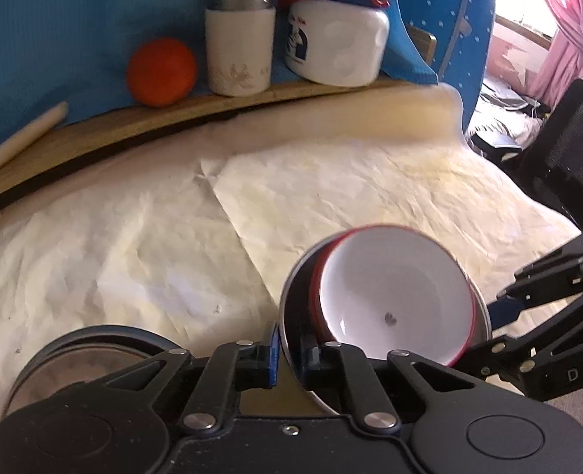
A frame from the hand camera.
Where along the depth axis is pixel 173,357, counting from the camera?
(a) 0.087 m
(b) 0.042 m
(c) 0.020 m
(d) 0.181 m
(a)
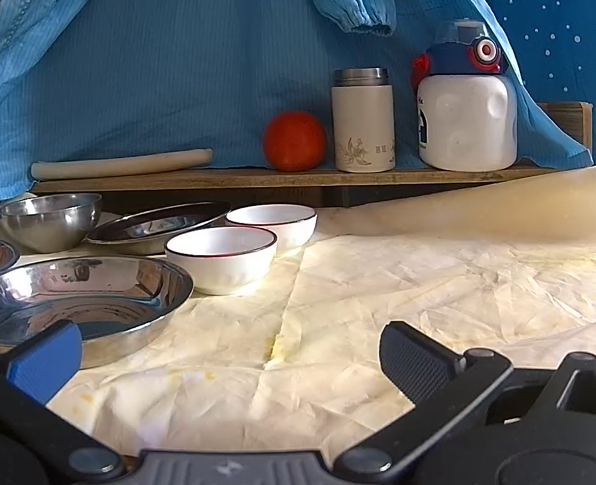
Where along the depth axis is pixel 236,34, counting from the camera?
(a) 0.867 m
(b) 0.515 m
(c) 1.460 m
(b)
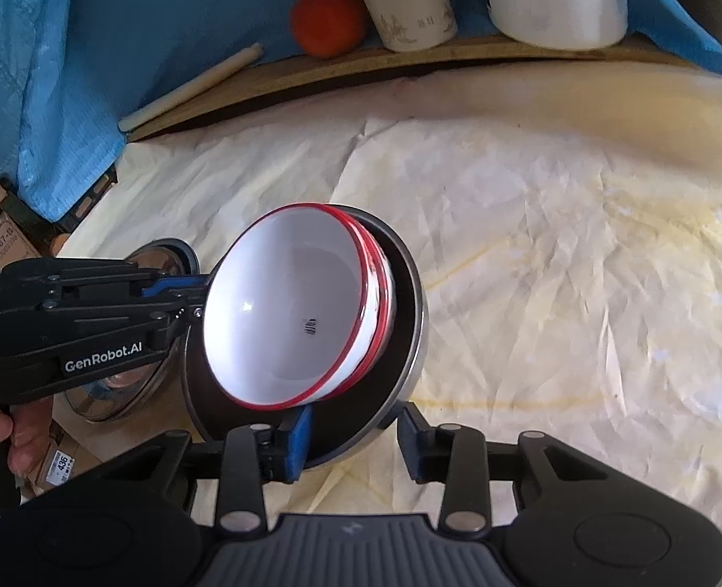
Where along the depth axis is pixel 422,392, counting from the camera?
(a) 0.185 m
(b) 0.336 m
(a)
